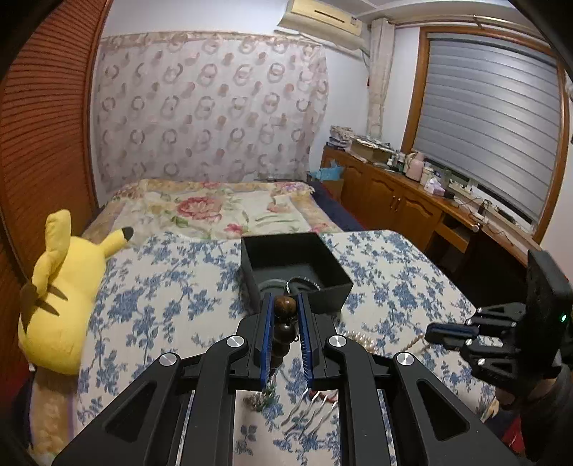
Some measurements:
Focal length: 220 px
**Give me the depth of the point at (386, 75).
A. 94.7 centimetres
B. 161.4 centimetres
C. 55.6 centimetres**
B.

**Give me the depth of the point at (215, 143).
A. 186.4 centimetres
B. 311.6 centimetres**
A.

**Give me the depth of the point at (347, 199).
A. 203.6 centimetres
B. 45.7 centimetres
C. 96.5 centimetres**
A.

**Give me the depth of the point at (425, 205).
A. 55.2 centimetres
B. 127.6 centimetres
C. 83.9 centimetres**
B.

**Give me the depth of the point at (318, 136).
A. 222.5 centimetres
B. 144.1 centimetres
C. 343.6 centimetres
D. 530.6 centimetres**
A.

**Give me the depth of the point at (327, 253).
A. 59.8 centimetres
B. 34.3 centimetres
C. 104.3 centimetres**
B.

